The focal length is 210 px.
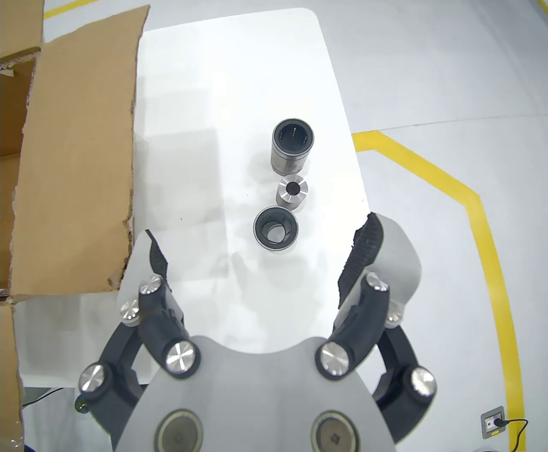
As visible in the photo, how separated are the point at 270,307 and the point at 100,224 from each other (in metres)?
0.23

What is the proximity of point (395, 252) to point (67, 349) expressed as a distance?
436mm

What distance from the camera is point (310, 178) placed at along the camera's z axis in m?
0.31

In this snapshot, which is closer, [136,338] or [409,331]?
[136,338]

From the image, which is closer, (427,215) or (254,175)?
(254,175)

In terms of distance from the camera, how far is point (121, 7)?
1158 millimetres

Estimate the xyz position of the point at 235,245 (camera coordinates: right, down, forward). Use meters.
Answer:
(-0.048, 0.040, 0.299)

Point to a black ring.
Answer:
(275, 229)

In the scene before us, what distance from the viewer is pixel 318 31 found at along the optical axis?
0.35 m

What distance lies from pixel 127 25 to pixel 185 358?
233 millimetres

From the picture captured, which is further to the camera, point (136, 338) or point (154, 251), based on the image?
point (154, 251)

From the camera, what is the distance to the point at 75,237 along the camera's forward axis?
0.13 meters

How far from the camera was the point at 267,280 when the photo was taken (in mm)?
290

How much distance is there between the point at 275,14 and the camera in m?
0.36

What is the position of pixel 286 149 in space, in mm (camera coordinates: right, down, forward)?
(22, -84, 247)

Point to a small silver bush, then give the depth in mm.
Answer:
[293, 193], 260 mm

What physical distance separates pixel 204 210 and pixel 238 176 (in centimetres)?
7.2

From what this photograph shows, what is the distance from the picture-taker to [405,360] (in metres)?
0.07

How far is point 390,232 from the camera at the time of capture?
9.0 centimetres

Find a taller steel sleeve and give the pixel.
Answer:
[293,145]
